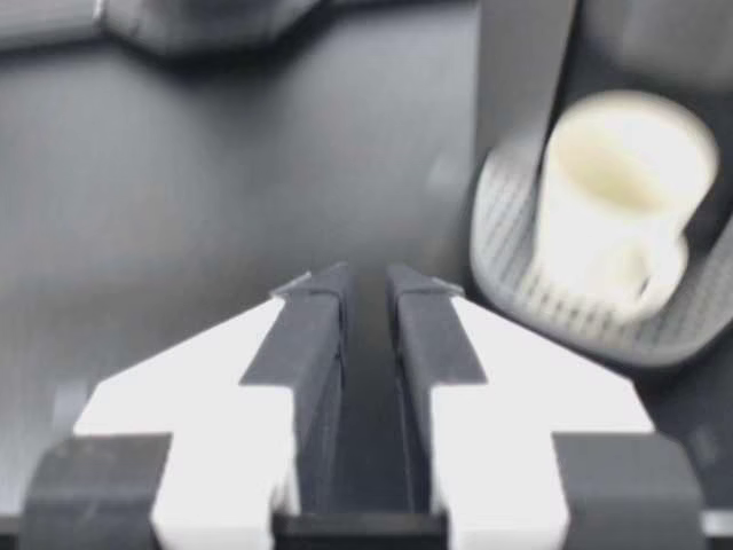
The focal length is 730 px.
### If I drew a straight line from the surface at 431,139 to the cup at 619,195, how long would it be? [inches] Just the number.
7.1

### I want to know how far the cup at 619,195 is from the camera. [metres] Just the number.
0.402

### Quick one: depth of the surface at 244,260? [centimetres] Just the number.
49.0

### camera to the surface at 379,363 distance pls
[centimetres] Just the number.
44.1

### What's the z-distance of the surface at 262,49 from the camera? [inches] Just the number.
23.4

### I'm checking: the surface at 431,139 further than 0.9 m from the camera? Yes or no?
no

